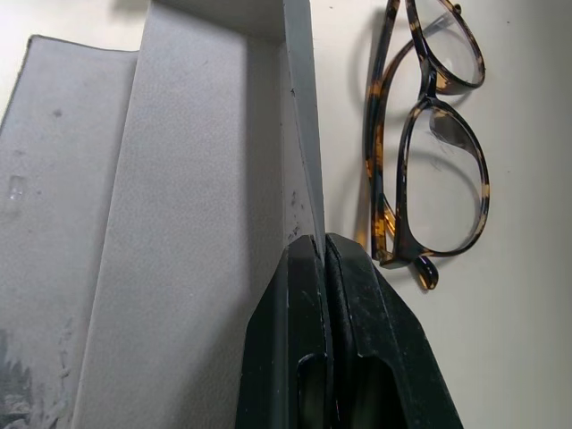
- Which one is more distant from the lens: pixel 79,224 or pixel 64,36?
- Pixel 64,36
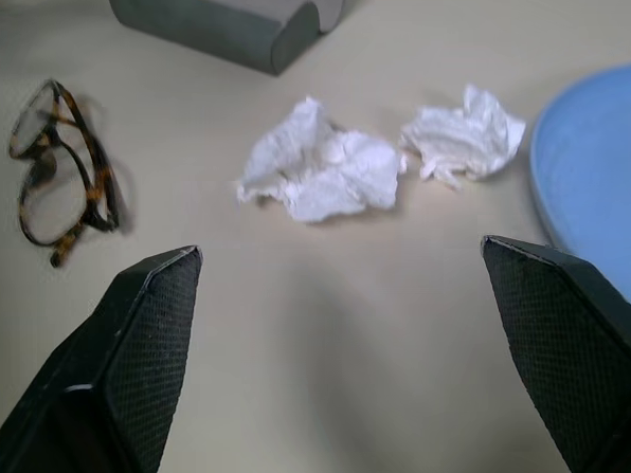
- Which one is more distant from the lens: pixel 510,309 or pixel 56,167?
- Pixel 56,167
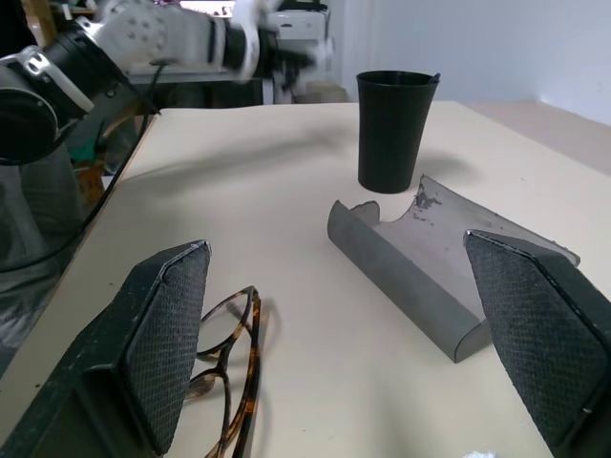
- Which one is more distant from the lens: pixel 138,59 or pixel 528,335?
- Pixel 138,59
